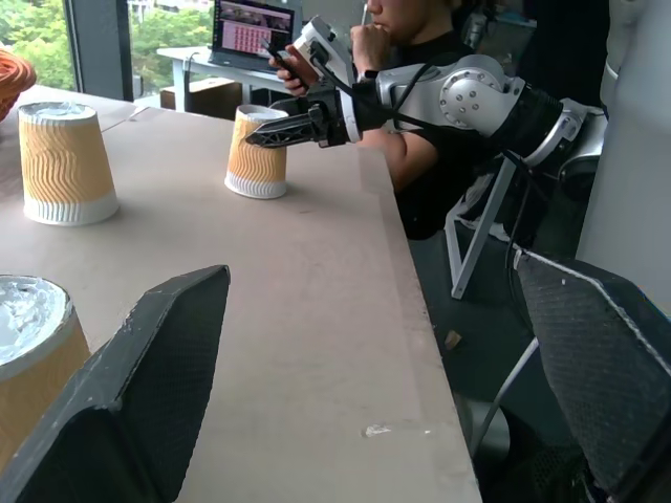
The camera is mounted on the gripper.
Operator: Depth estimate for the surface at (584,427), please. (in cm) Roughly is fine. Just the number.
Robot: 8
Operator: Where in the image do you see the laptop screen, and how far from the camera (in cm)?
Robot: (256,24), 127 centimetres
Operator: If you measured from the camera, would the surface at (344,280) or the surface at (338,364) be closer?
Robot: surface at (338,364)
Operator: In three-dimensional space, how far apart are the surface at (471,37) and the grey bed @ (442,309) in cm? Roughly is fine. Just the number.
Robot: Not in view
